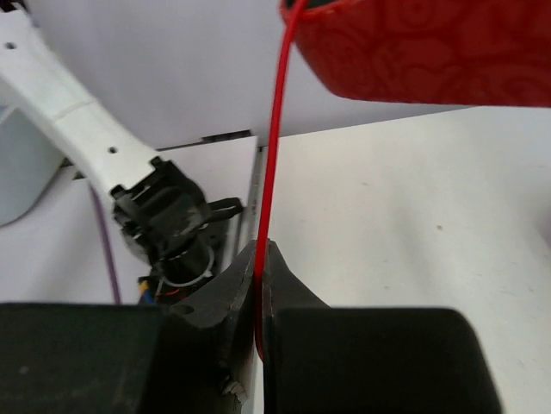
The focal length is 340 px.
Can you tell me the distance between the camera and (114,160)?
0.31m

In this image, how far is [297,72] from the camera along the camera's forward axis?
1.803 feet

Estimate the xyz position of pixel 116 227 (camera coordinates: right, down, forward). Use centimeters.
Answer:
(-24.7, 2.3, 52.2)

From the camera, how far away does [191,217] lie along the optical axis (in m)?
0.33

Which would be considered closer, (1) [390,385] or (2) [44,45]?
(1) [390,385]

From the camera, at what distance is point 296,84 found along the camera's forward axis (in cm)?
56.3

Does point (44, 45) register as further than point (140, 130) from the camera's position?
No

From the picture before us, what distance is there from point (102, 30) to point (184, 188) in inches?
14.47

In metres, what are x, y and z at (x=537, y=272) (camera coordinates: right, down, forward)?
(0.258, 0.060, 0.328)

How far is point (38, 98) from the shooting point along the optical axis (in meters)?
0.29

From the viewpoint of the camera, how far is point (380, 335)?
0.03m

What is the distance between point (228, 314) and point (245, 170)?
19.44 inches

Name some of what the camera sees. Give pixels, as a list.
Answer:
- thin red cable (275, 129)

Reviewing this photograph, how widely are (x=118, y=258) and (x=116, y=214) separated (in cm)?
18.6

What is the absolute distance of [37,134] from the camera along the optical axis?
59.0cm

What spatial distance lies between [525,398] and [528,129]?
1.262 feet

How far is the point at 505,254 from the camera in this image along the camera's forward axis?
350mm

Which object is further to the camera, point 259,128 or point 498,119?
point 259,128
